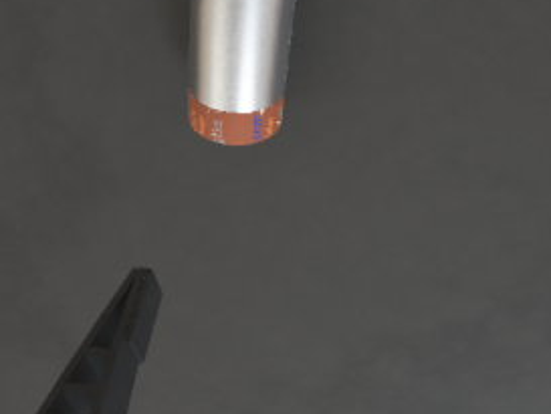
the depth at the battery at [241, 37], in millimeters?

Depth: 187 mm.

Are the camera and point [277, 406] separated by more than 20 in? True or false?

false

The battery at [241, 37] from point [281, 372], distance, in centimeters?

I'd say 23.0 cm.

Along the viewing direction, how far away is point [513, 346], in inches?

Roughly 13.3 in.

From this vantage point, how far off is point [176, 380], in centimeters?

38.0 cm or so.

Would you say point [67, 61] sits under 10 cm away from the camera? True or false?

false

